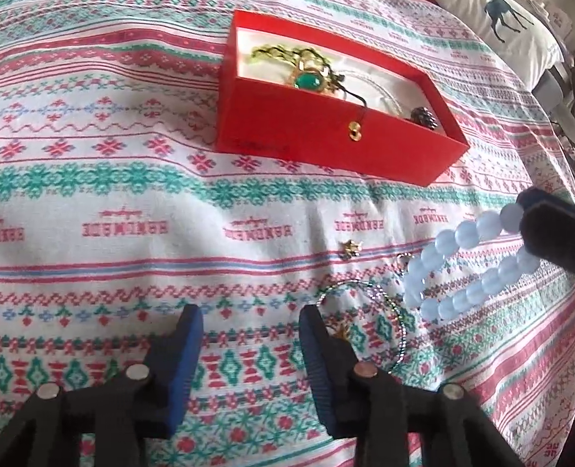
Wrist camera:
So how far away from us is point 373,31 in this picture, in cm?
36.0 cm
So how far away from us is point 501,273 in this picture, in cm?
9.9 cm
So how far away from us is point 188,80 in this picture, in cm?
19.7 cm
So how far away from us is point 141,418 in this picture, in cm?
5.7 cm
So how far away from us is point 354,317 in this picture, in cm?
16.0 cm
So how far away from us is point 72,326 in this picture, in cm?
10.2 cm
